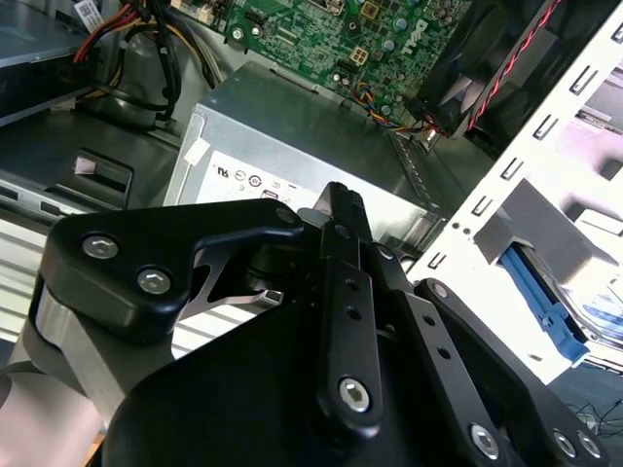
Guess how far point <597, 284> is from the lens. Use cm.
About 24.8cm.

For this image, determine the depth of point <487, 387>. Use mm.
About 91mm.

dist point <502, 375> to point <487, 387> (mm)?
About 5mm.

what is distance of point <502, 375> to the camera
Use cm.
About 9.0cm.

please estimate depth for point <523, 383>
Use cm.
About 8.6cm.

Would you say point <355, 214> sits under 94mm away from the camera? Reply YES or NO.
NO.

